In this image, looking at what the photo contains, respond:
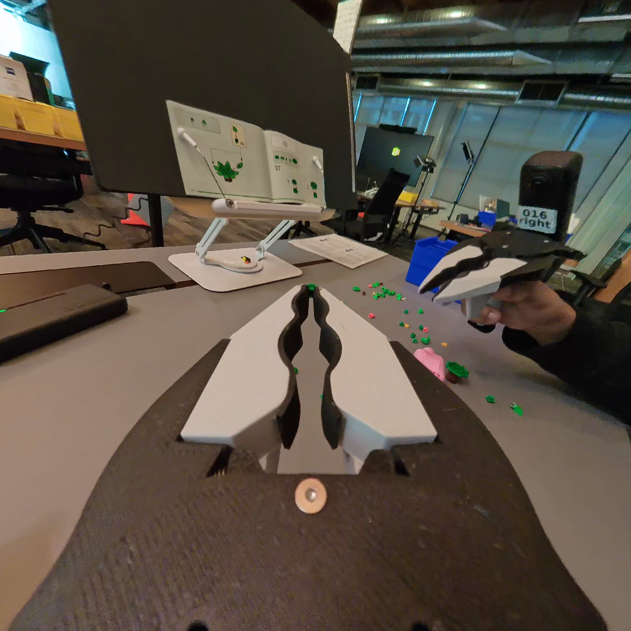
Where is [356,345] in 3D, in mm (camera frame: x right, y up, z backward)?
(15, -10, -93)

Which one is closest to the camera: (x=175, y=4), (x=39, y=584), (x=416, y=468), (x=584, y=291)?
(x=416, y=468)

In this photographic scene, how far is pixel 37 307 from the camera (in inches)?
10.85

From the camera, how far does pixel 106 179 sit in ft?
0.880

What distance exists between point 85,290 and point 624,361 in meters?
0.663

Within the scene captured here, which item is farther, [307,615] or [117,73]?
[117,73]

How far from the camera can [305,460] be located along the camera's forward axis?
0.724ft

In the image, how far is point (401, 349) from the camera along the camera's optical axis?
0.302 feet

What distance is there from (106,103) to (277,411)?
366mm

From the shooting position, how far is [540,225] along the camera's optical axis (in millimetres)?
291

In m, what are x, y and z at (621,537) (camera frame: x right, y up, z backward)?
(0.257, -0.186, -0.222)

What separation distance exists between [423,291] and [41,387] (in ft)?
1.171

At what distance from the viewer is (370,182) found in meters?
4.467

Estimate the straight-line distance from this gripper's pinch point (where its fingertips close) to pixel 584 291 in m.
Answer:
2.075

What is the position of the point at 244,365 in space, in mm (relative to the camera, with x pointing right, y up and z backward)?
(-23, -16, -84)

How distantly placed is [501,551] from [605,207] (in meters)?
6.960

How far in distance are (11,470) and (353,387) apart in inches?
9.51

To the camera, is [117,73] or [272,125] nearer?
[117,73]

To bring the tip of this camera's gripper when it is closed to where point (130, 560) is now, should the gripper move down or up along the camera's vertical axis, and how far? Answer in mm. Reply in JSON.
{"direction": "down", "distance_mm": 54}

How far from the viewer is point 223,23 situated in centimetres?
33.9

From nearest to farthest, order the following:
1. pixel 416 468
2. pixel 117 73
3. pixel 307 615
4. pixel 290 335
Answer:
pixel 307 615, pixel 416 468, pixel 290 335, pixel 117 73

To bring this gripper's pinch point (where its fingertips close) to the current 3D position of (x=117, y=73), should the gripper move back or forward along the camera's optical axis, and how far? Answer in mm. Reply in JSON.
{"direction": "forward", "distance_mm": 117}

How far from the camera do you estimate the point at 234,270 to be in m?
0.499

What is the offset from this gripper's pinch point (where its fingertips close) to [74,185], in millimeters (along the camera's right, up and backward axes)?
(-1488, 789, -1484)

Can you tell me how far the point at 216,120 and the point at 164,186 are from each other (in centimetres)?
11.9

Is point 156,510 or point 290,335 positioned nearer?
point 156,510

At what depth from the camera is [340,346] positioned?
0.094 meters
